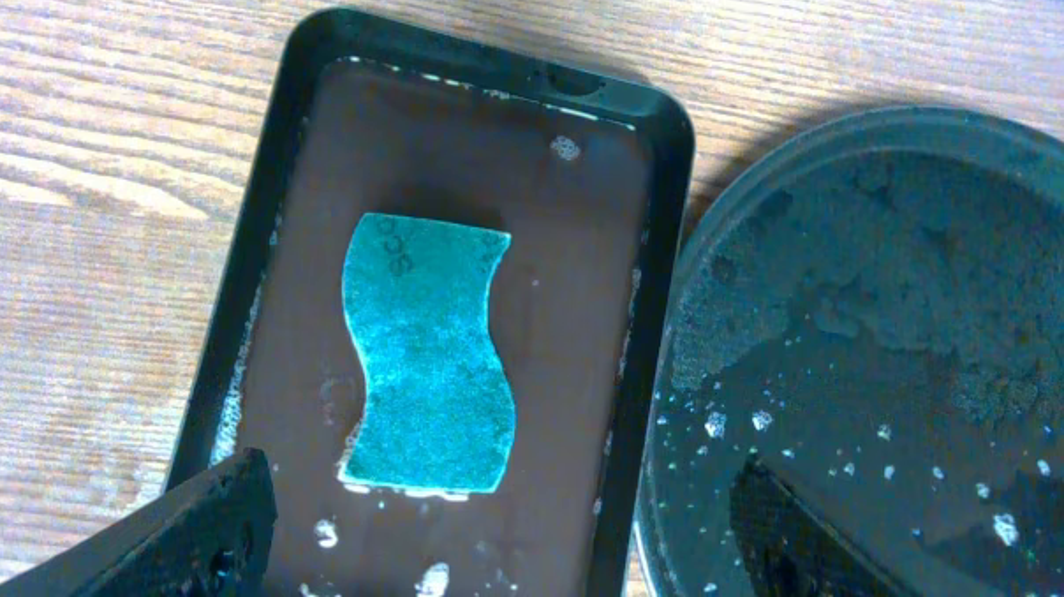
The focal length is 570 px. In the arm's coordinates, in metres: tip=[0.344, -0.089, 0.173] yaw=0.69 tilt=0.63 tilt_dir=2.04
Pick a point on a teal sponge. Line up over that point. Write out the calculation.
Teal sponge: at (432, 354)
Where the gripper would land: (447, 413)
Gap right in the image: about -0.007 m
Gap up in the image: about 0.025 m
Image right, in the arm's axes = (cos(yaw), sin(yaw)) = (cos(0.69), sin(0.69)) = (0.771, 0.637)
Image up, in the arm's axes = (-sin(yaw), cos(yaw)) = (-0.637, 0.771)
Move = gap right * image right + gap up * image up = -0.007 * (0.771, 0.637) + 0.025 * (-0.637, 0.771) = (-0.021, 0.015) m
New position = tip + move = (0.344, -0.089) + (-0.021, 0.015) = (0.323, -0.074) m
Distance to move = sqrt((-0.021)^2 + 0.015^2) = 0.026 m
Lined up to begin with (within 0.02 m)? 0.026 >= 0.02, so no
